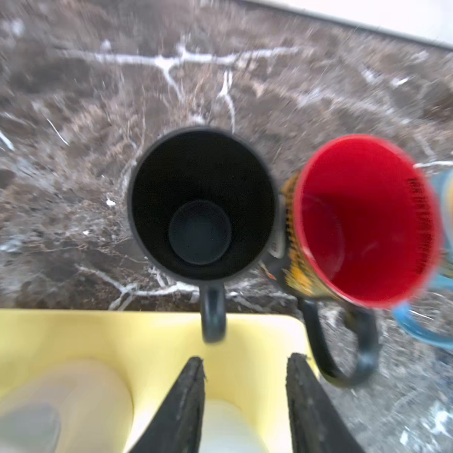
Question: In a per-half count of items, which half's total, left or right, does the red-lined mug @ 366,219 not add to?
Answer: Left.

Question: To correct an aim that landed on the black mug @ 201,204 when the red-lined mug @ 366,219 was the target, which way in the image should it move, left or right?
Answer: Right.

